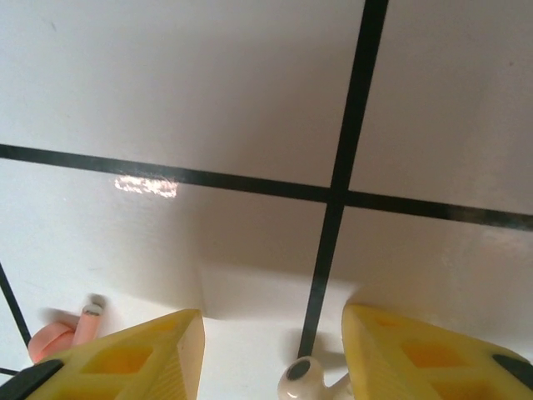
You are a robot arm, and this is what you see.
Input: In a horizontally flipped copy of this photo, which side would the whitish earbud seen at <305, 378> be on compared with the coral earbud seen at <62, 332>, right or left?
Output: Left.
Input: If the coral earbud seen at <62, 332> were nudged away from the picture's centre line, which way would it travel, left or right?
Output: Left.
